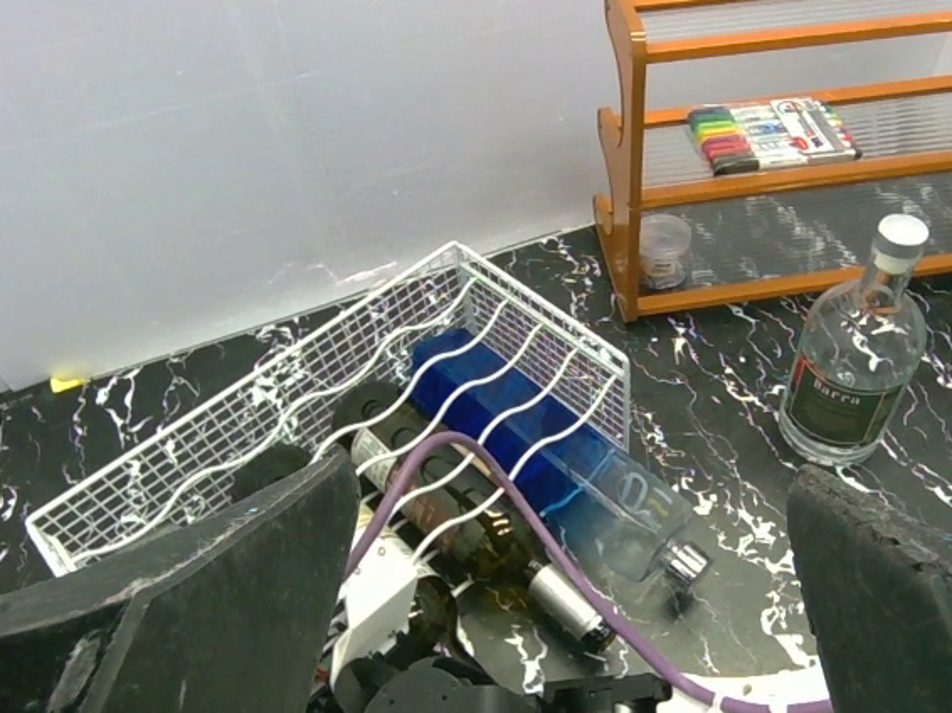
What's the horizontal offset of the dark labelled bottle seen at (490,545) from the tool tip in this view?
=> left by 6.3 cm
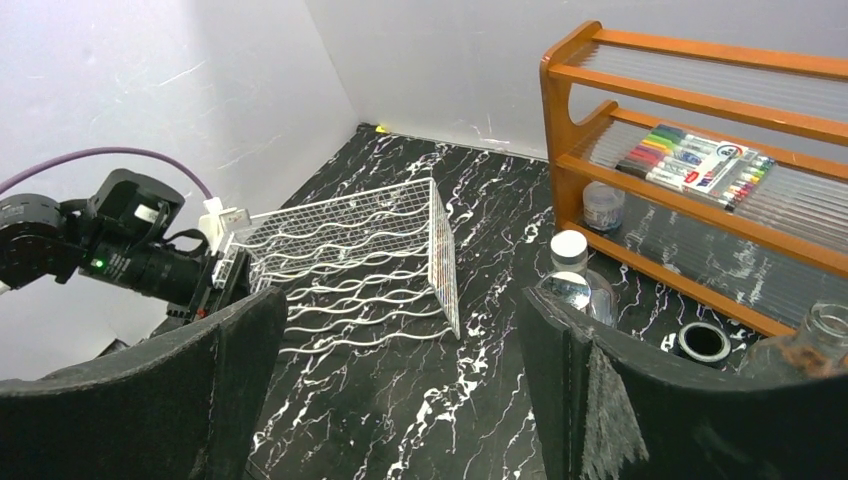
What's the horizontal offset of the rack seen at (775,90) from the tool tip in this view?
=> right by 32.4 cm
